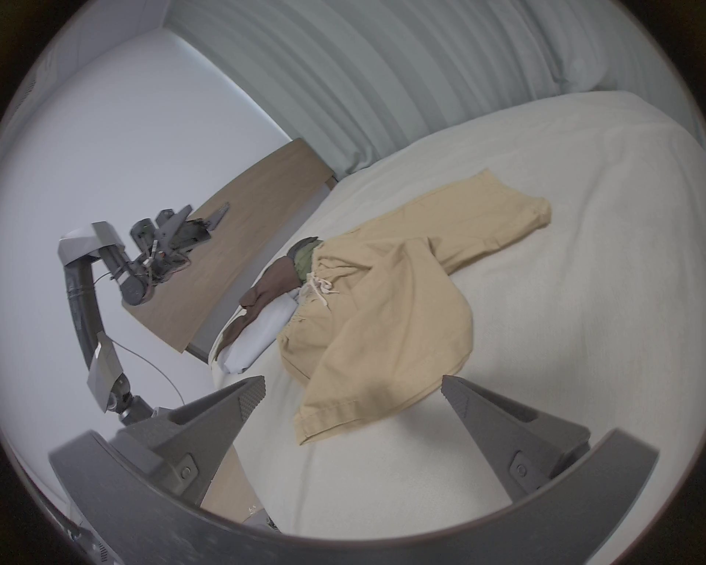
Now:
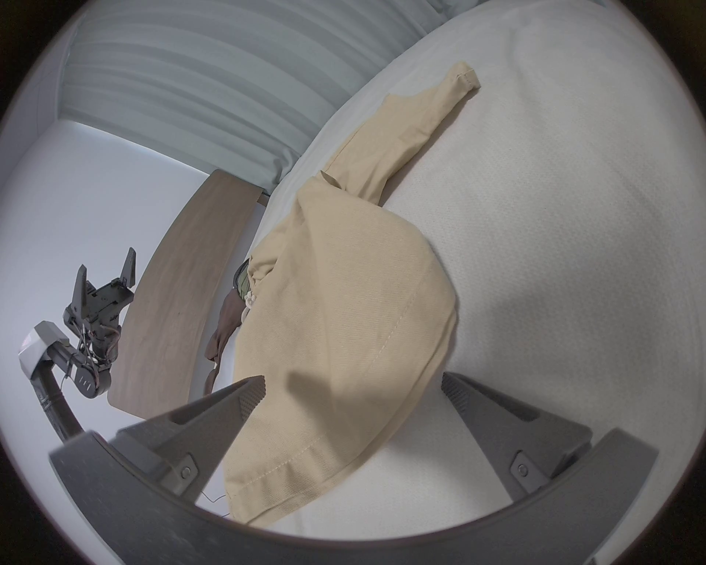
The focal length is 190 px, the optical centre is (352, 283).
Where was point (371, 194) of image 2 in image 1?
[449, 265]
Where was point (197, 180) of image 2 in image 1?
[277, 139]
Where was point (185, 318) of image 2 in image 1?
[225, 259]
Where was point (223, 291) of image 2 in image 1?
[269, 250]
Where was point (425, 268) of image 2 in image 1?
[465, 328]
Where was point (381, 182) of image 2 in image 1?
[459, 261]
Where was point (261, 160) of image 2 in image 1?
[343, 147]
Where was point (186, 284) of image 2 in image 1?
[238, 230]
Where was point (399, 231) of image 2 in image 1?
[461, 305]
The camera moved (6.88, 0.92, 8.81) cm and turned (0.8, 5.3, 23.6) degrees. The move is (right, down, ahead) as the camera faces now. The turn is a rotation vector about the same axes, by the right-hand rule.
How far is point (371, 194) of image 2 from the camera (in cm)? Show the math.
Same point in image 1: (449, 265)
Lens distortion: too large to triangulate
Depth ≈ 14.7 cm
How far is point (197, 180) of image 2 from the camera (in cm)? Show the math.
Same point in image 1: (277, 139)
Lens distortion: too large to triangulate
Depth ≈ 99.0 cm
